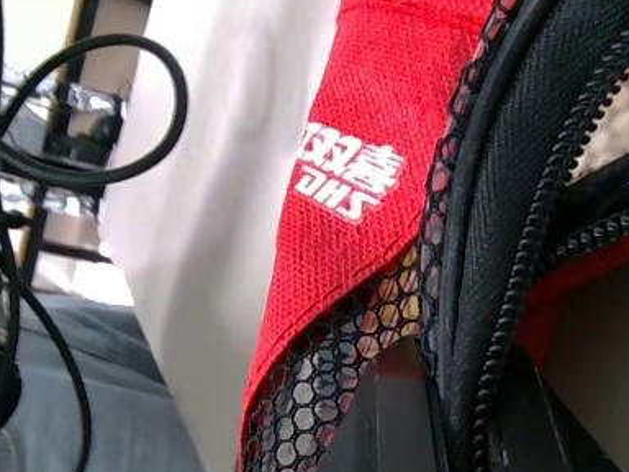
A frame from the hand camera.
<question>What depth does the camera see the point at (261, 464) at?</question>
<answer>About 10.3 centimeters from the camera.</answer>
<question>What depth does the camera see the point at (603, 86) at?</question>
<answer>About 7.0 centimeters from the camera.</answer>
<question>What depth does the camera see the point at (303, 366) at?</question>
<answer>About 10.7 centimeters from the camera.</answer>
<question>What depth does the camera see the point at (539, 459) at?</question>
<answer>About 6.3 centimeters from the camera.</answer>
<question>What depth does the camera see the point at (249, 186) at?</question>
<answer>About 31.6 centimeters from the camera.</answer>
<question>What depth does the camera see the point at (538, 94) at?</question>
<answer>About 7.1 centimeters from the camera.</answer>
